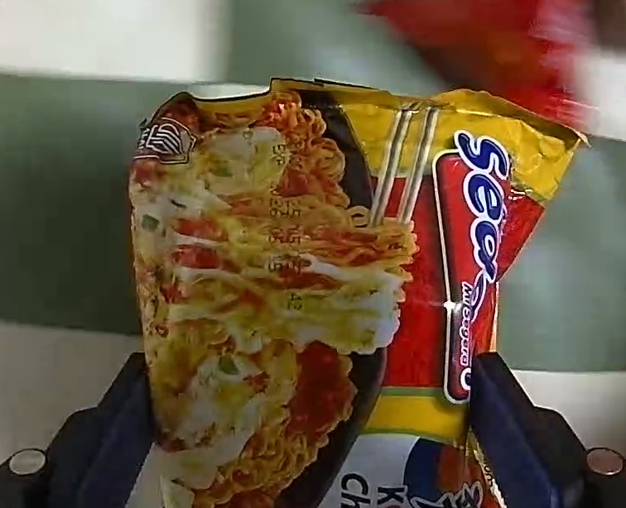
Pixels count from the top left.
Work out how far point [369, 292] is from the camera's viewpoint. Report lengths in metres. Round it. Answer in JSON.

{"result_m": 0.09}

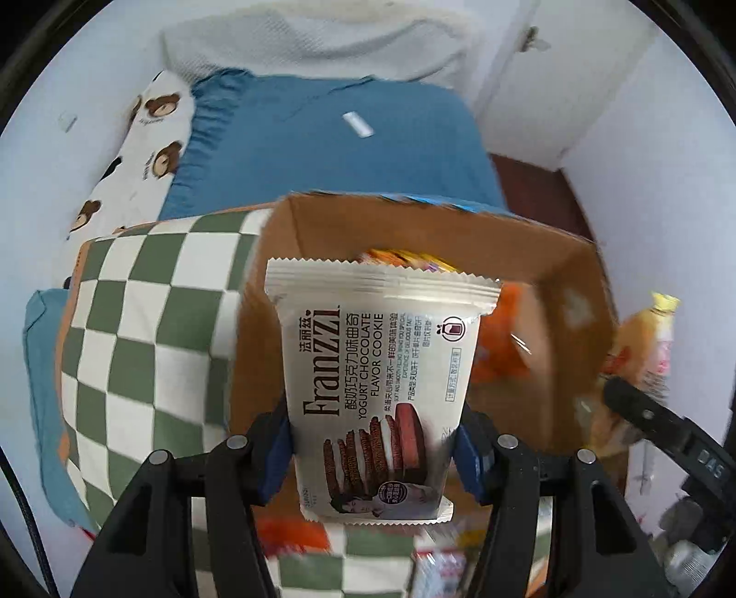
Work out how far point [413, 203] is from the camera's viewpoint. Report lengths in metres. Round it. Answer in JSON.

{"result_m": 0.23}

